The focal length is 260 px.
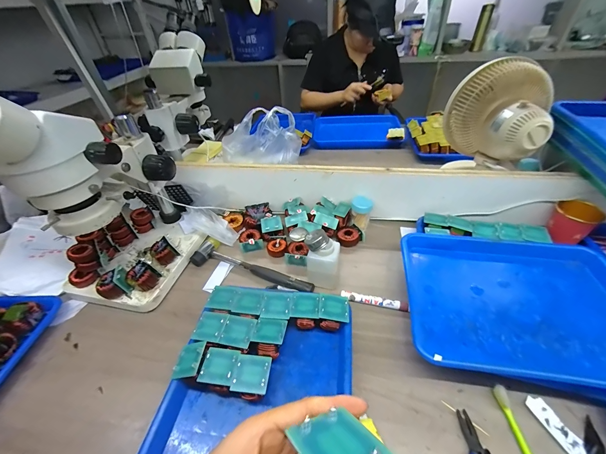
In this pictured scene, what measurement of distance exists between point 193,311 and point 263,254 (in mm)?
181

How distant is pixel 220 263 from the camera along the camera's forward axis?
1.843 ft

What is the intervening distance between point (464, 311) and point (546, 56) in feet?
7.154

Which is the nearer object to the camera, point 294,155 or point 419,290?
point 419,290

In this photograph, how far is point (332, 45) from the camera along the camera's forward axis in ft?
3.766

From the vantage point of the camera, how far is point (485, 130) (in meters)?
0.589

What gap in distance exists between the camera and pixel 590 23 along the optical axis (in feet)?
5.317

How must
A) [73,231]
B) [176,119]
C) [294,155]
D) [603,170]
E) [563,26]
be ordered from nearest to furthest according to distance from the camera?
[73,231]
[603,170]
[176,119]
[294,155]
[563,26]

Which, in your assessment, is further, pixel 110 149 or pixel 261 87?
pixel 261 87

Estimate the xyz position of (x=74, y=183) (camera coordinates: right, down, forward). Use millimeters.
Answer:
(-322, -61, 370)

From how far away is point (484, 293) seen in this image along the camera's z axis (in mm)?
445

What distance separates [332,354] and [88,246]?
1.604ft

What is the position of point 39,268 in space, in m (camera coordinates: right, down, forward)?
(-0.535, 0.085, 0.533)

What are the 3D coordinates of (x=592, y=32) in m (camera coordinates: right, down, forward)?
(1.803, -1.210, 1.634)

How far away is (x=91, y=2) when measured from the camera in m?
1.530

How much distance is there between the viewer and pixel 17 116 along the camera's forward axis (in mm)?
291

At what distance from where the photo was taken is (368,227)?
62.4 centimetres

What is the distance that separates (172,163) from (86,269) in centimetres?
26.0

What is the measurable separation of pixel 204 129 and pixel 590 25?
2.402 metres

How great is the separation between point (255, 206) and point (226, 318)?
307 mm

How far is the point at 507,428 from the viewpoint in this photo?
1.079 ft

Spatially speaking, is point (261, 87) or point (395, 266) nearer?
point (395, 266)

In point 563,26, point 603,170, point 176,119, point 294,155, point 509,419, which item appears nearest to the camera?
point 509,419
